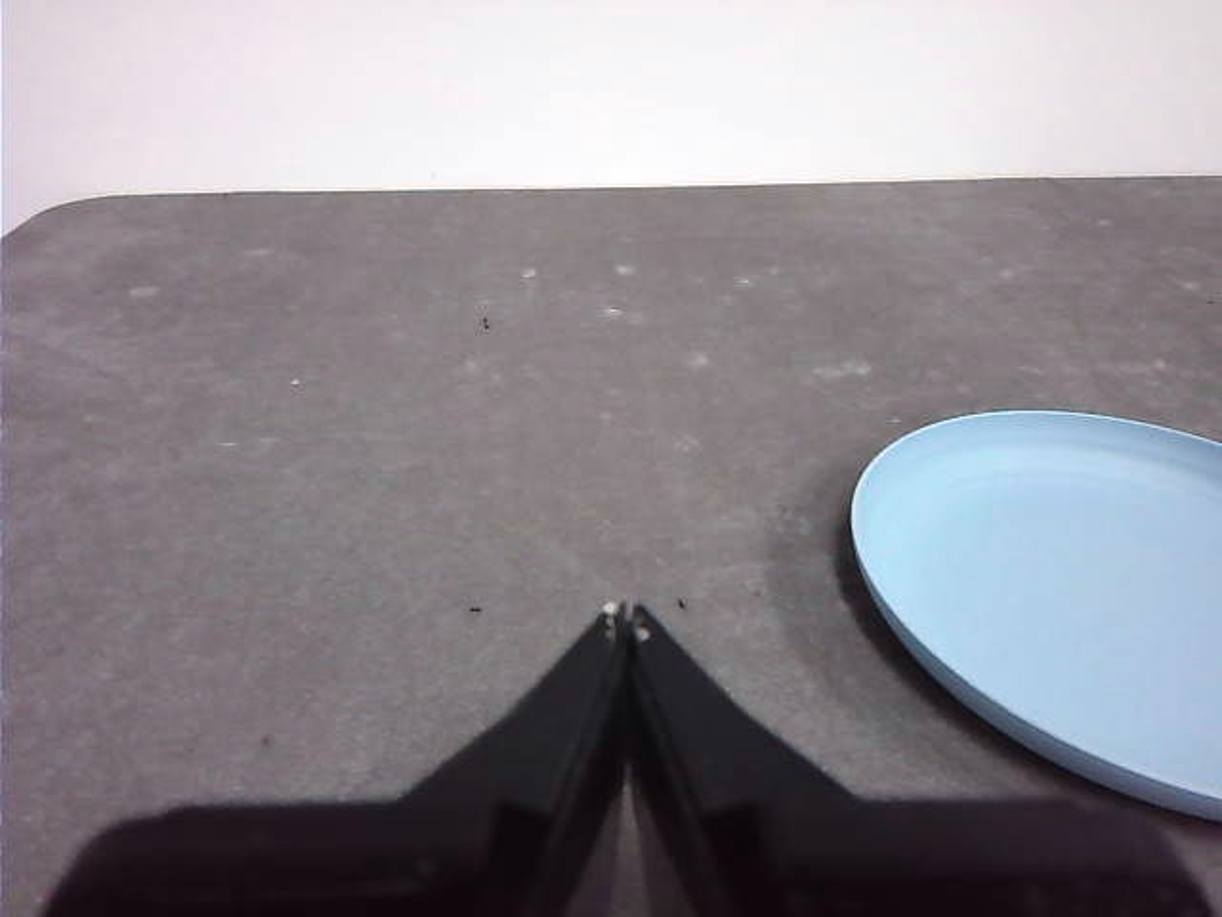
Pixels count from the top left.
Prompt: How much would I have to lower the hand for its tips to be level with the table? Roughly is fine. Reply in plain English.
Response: The tips are 12cm up.

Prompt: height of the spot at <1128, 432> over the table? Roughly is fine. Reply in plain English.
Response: Its height is 2cm.

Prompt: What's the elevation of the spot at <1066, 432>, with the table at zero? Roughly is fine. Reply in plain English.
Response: Its height is 2cm.

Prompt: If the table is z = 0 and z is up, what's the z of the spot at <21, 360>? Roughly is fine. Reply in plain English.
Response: Its height is 0cm.

